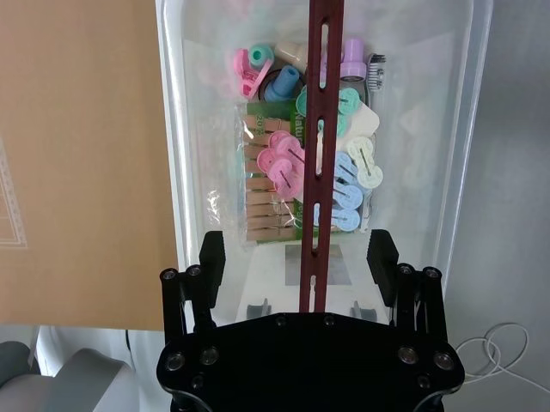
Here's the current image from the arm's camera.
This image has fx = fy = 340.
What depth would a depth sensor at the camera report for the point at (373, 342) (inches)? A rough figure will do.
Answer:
4 inches
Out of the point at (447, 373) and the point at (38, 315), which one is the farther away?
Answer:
the point at (38, 315)
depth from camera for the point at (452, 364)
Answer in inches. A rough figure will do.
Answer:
4 inches
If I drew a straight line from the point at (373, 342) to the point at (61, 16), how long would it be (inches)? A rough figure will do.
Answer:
18 inches
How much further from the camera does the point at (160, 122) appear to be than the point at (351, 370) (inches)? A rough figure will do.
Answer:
12 inches
